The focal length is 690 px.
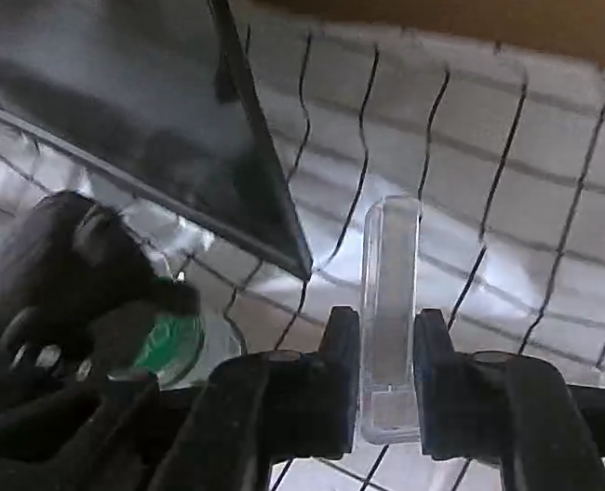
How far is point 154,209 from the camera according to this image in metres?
0.504

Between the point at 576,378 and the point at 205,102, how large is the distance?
0.252 metres

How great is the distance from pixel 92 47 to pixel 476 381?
0.293 metres

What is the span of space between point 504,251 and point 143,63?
0.213m

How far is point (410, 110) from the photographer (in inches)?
15.41

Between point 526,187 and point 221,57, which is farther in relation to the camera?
point 526,187

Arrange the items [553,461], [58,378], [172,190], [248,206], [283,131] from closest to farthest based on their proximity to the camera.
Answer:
[553,461]
[58,378]
[248,206]
[172,190]
[283,131]

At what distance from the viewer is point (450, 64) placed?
36.3 centimetres

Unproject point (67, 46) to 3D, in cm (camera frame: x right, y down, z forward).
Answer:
(-12.8, -10.3, 34.5)

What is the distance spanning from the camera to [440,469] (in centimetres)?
36.7

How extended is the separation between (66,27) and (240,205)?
13.0 cm

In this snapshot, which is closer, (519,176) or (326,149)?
(519,176)

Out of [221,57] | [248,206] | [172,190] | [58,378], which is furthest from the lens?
[172,190]

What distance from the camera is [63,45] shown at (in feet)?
1.137

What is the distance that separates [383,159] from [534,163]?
97mm

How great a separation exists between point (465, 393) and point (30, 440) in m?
0.059

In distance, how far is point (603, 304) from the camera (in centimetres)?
35.6

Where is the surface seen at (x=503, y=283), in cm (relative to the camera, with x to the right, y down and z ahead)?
(11.1, 2.2, 37.7)

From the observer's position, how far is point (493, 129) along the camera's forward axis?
36.1cm

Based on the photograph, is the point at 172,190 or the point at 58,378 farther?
the point at 172,190

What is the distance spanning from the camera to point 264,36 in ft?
1.450

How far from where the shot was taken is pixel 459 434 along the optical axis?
0.315ft

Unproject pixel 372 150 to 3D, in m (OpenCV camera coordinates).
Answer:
(0.042, -0.058, 0.416)
